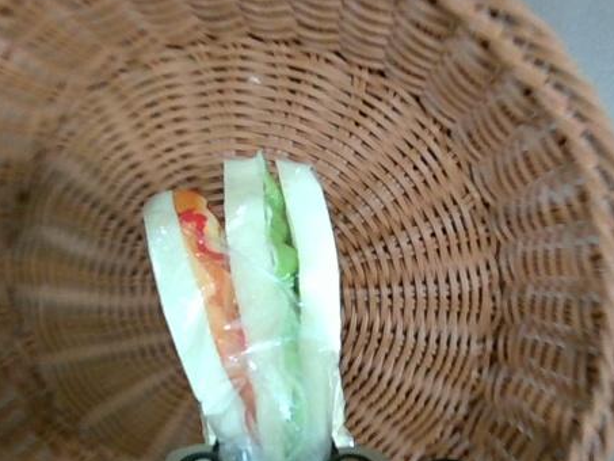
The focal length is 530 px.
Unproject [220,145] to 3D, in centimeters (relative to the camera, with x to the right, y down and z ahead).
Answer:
(-3.6, -3.5, 21.9)

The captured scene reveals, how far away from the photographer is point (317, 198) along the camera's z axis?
175 millimetres

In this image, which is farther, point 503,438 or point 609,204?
point 503,438

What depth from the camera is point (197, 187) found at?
0.222 m

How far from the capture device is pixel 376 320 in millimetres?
222

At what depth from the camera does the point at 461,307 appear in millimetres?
219

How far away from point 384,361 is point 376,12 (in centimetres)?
13.9

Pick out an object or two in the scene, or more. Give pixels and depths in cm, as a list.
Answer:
- basket (479, 194): 21.6 cm
- plastic-wrapped sandwich (252, 330): 15.4 cm

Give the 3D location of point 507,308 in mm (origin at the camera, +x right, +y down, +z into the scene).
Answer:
(84, 33, 217)

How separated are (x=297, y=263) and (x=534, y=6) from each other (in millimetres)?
151

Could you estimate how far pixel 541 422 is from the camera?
0.196m

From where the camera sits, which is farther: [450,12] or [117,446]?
[117,446]

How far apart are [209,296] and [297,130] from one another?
3.42 inches

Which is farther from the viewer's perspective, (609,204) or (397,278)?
(397,278)

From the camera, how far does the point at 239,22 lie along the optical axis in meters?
0.209

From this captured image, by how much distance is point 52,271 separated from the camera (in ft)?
0.780

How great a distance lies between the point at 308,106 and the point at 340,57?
2.4 centimetres

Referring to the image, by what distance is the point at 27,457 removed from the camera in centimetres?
23.3
